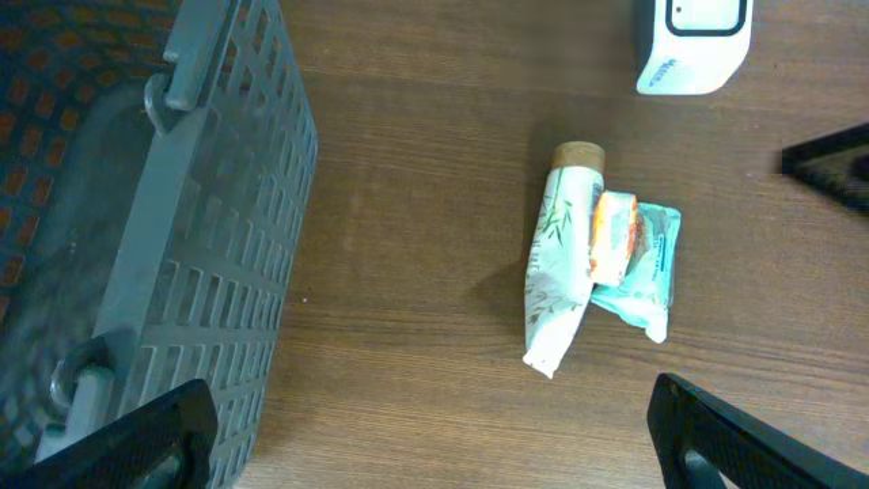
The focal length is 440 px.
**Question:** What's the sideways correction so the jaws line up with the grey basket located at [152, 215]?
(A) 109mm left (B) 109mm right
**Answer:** A

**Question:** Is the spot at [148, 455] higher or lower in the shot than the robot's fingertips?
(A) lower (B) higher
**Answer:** A

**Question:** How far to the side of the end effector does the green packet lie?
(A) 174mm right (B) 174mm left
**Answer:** A

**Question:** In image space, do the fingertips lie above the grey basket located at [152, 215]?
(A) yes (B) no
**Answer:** B

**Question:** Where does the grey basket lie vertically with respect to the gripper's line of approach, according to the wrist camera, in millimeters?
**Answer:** 8mm up

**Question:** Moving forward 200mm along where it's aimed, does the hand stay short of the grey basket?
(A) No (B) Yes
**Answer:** A

